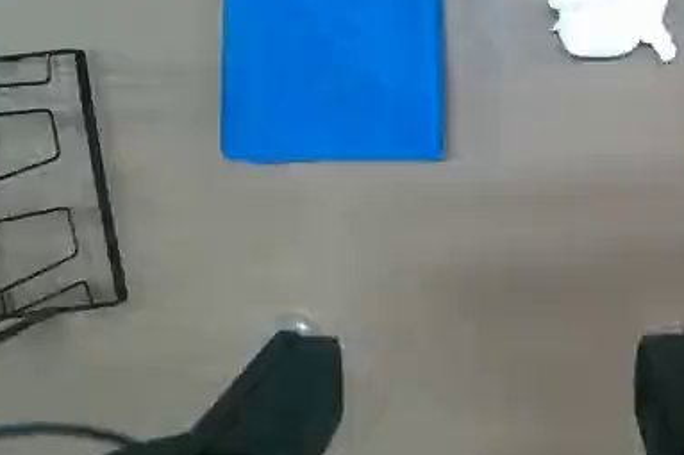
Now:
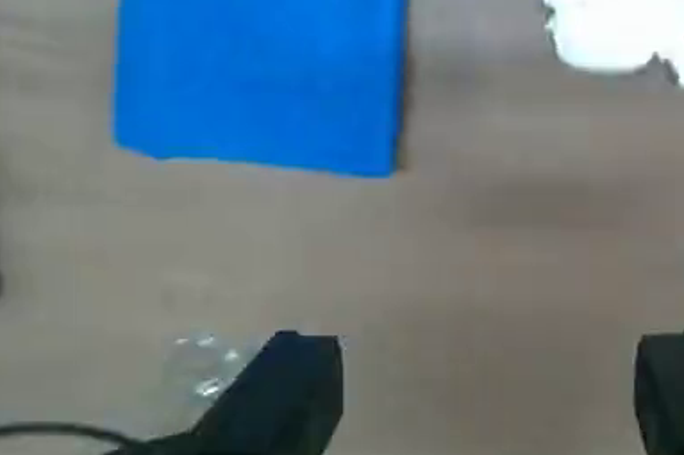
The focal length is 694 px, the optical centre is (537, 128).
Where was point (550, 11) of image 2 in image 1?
[556, 13]
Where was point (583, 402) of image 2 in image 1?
[617, 343]
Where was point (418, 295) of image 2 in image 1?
[471, 261]
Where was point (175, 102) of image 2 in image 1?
[270, 116]
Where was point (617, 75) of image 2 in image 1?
[610, 60]
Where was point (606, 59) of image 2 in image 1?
[600, 47]
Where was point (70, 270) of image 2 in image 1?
[185, 270]
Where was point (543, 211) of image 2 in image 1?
[566, 178]
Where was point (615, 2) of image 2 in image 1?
[605, 1]
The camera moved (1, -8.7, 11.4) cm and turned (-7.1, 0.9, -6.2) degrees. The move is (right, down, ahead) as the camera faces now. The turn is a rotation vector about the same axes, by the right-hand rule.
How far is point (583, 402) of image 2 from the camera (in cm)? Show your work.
In image 1: (617, 343)
Lens distortion: small
Without the rotation = (617, 343) rotated by (7.1, -0.9, 6.2) degrees = (585, 258)
Parallax in y = 258 − 402 = -144 px
Pixels from centre = 258 − 128 = 130 px
Depth = (focal length × move down − pixels from centre × move ahead) / parallax = (694 × (-8.7) − 130 × 11.4) / (-144) = (-6037.8 − 1482) / (-144) = -7519.8 / (-144) = 52.2 cm
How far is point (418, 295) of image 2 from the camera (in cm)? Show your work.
In image 1: (471, 261)
Lens distortion: small
Without the rotation = (471, 261) rotated by (7.1, -0.9, 6.2) degrees = (452, 165)
Parallax in y = 165 − 295 = -130 px
Pixels from centre = 165 − 128 = 37 px
Depth = (focal length × move down − pixels from centre × move ahead) / parallax = (694 × (-8.7) − 37 × 11.4) / (-130) = (-6037.8 − 421.8) / (-130) = -6459.6 / (-130) = 49.7 cm
